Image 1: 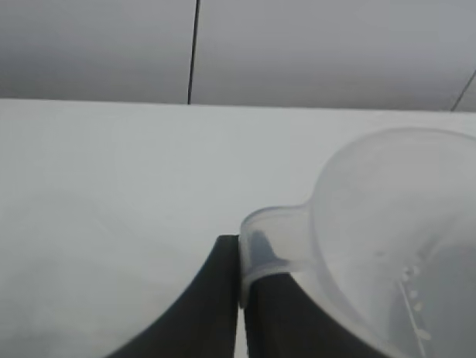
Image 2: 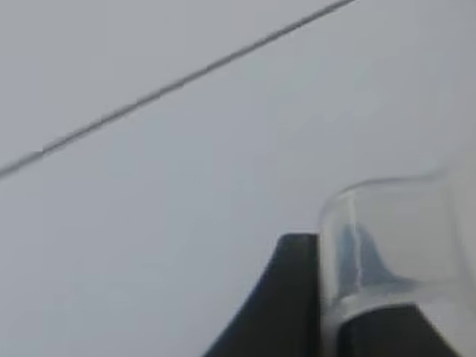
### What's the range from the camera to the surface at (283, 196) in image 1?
0.345 meters

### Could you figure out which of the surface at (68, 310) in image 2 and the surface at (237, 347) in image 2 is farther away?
the surface at (68, 310) in image 2

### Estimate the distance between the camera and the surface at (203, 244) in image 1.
0.294 meters

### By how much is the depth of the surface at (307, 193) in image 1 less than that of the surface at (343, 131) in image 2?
0.171 meters

